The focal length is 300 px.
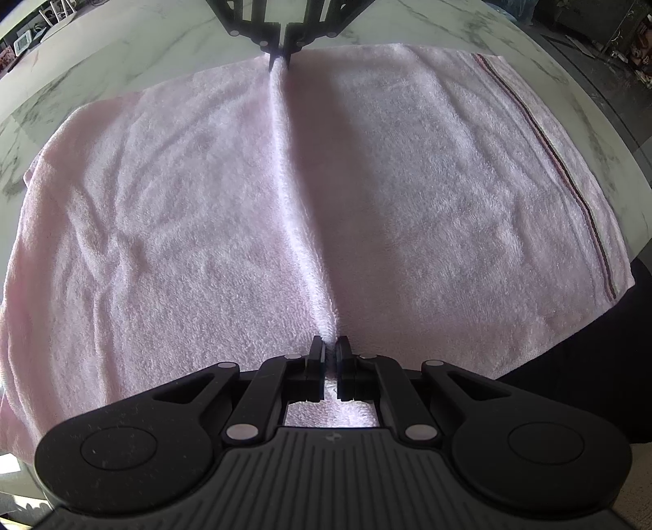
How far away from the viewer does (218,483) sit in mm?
43

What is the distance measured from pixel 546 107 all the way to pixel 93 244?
0.491 m

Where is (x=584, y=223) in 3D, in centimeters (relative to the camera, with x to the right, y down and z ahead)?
(24.2, -4.6, 21.4)

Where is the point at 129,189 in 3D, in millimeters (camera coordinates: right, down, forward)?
(-157, -63, 191)

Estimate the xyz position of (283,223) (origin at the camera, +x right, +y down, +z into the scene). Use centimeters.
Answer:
(-3.1, -3.0, 18.9)

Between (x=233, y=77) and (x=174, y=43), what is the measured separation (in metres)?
0.153

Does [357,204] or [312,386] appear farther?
[357,204]

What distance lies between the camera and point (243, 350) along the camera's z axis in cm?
16.6

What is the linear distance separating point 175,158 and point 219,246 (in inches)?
3.46

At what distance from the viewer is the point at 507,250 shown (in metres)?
0.198

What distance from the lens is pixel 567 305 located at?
0.190 meters

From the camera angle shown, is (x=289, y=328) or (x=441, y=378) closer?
(x=441, y=378)

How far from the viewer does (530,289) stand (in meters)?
0.191

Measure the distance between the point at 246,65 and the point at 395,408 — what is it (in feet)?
1.009

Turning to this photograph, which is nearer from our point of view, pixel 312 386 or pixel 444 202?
pixel 312 386

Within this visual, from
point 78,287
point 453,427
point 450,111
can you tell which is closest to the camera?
point 453,427

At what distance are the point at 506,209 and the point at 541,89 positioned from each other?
253 mm

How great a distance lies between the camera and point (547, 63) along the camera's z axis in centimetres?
31.5

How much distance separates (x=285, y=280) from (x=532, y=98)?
0.359 metres

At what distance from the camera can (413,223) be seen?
19.8cm

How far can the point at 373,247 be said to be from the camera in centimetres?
19.1

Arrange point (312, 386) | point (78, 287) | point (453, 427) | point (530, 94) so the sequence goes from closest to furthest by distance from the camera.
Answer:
point (453, 427) < point (312, 386) < point (78, 287) < point (530, 94)

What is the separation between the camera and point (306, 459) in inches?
2.02
